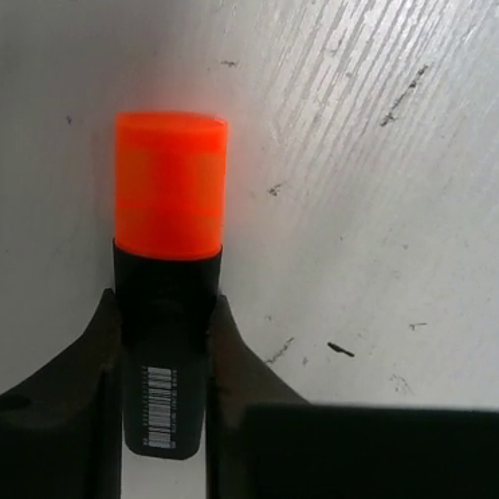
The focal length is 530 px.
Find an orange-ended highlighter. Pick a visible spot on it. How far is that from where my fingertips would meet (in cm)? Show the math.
Where the fingertips would meet: pixel (171, 304), depth ≈ 14.9 cm
Orange-ended highlighter: pixel (171, 153), depth ≈ 11.4 cm
Forward = object depth − fingertip depth = 11.4 − 14.9 = -3.5 cm
Right of the fingertips ≈ 0.1 cm
Down from the fingertips ≈ -3.6 cm
Straight-line distance = √(forward² + right² + down²) = √((-3.5)² + 0.1² + (-3.6)²) = 5.0 cm
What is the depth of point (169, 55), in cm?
12.0
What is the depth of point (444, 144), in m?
0.125
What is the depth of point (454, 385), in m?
0.156
